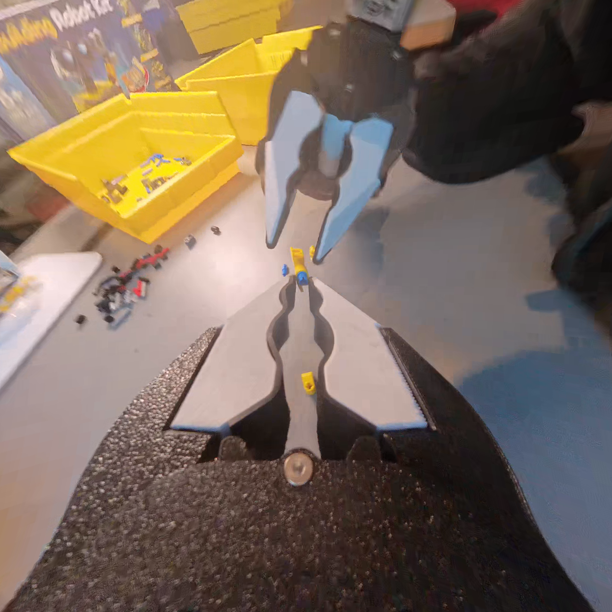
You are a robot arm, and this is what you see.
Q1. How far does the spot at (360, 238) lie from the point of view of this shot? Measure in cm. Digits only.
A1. 27.1

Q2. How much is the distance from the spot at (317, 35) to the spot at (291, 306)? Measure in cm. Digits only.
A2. 18.4

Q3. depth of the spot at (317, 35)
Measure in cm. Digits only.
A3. 16.9

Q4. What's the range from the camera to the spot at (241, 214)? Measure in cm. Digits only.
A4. 34.8

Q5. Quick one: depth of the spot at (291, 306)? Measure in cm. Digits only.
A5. 12.6

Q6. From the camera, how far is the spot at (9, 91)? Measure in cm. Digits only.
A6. 38.8

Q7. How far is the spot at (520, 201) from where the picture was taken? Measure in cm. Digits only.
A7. 25.0

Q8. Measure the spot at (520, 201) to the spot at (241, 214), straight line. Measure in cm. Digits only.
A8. 31.4

